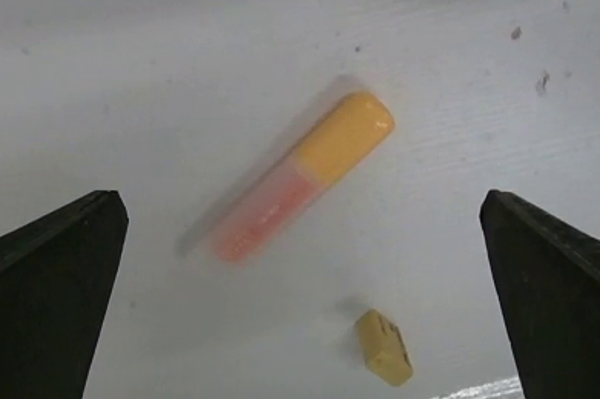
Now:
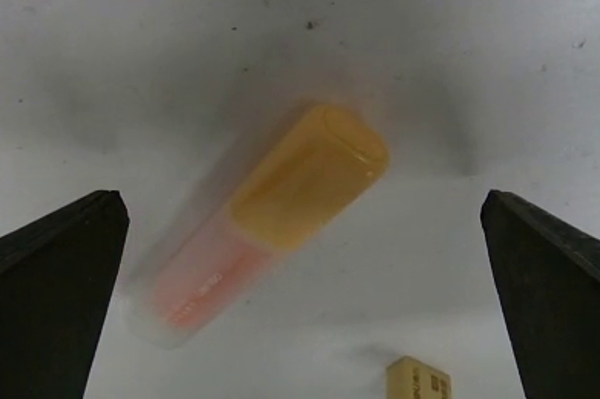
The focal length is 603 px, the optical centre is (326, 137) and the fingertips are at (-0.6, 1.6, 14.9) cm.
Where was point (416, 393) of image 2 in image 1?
[382, 327]
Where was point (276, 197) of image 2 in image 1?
[330, 142]
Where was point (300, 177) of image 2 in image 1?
[346, 129]
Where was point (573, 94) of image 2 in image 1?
[484, 100]
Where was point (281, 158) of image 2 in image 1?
[336, 119]
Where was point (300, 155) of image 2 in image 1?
[349, 116]
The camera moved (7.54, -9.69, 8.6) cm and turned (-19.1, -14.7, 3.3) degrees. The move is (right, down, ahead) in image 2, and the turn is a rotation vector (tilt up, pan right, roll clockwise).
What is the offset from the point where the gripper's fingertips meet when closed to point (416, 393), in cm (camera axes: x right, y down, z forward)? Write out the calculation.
Same point in image 1: (382, 327)
Lens distortion: small
With the camera's turn undone = (382, 327) rotated by (19.1, 14.7, -3.3) degrees = (546, 116)
Disparity in y = 116 - 393 = -277 px
Pixels from centre = 116 - 137 = -21 px
Depth = (focal length × move down - pixels from centre × move ahead) / disparity = (603 × (-9.69) - (-21) × 8.6) / (-277) = (-5843.07 - (-180.6)) / (-277) = -5662.47 / (-277) = 20.4 cm
Right of the camera = (x - centre x) × depth / focal length = (416 - 326) × 20.4 / 603 = 3.0 cm
Down from the camera = (y - centre y) × depth / focal length = (393 - 137) × 20.4 / 603 = 8.7 cm
Offset = (right, down, depth) - fingertips = (3.0, 8.7, 20.4) - (-0.6, 1.6, 14.9) = (3.6, 7.1, 5.5) cm
Would the fingertips close on that exact spot? no
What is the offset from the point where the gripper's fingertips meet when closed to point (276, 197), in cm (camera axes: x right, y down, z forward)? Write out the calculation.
Same point in image 1: (330, 142)
Lens distortion: small
With the camera's turn undone = (330, 142) rotated by (19.1, 14.7, -3.3) degrees = (489, -76)
Disparity in y = -76 - 197 = -273 px
Pixels from centre = -76 - 137 = -213 px
Depth = (focal length × move down - pixels from centre × move ahead) / disparity = (603 × (-9.69) - (-213) × 8.6) / (-273) = (-5843.07 - (-1831.8)) / (-273) = -4011.27 / (-273) = 14.7 cm
Right of the camera = (x - centre x) × depth / focal length = (276 - 326) × 14.7 / 603 = -1.2 cm
Down from the camera = (y - centre y) × depth / focal length = (197 - 137) × 14.7 / 603 = 1.5 cm
Offset = (right, down, depth) - fingertips = (-1.2, 1.5, 14.7) - (-0.6, 1.6, 14.9) = (-0.6, -0.1, -0.2) cm
Would the fingertips close on that exact spot? yes
